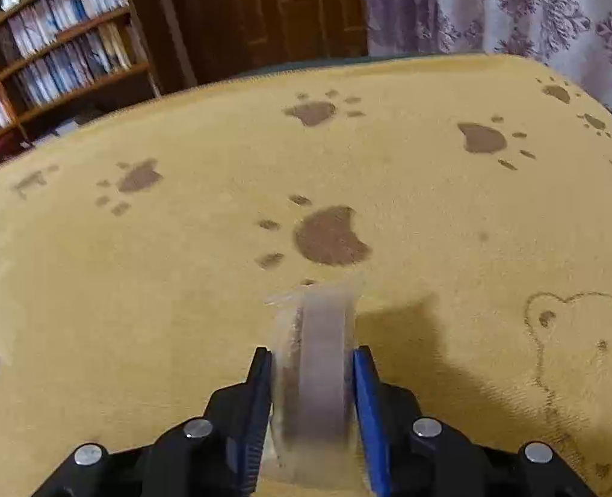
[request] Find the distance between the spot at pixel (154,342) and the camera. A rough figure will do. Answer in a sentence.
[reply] The spot at pixel (154,342) lies at roughly 7 in from the camera.
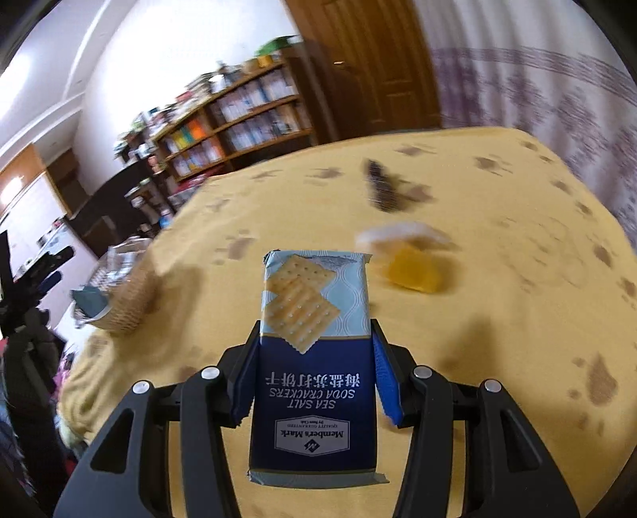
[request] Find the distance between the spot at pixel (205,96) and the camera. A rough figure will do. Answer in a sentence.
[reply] The spot at pixel (205,96) lies at roughly 55 in from the camera.
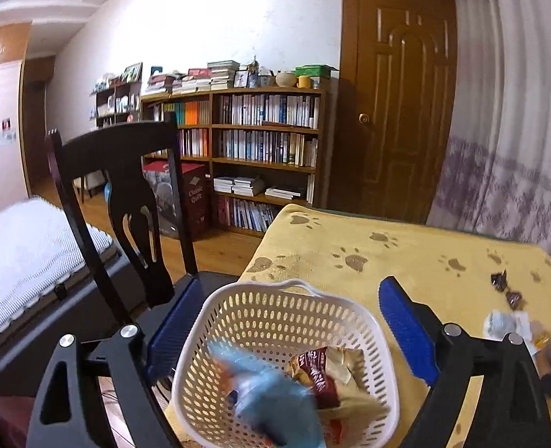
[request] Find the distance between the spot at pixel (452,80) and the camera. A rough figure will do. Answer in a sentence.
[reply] The spot at pixel (452,80) lies at roughly 45 in from the camera.
